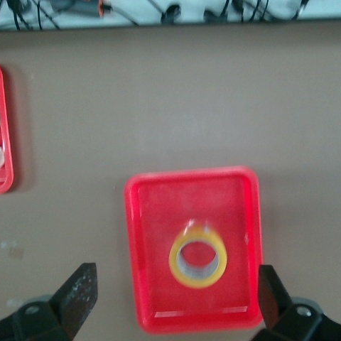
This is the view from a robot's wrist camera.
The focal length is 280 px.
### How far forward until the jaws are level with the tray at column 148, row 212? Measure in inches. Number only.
16.1

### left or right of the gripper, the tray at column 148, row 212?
left

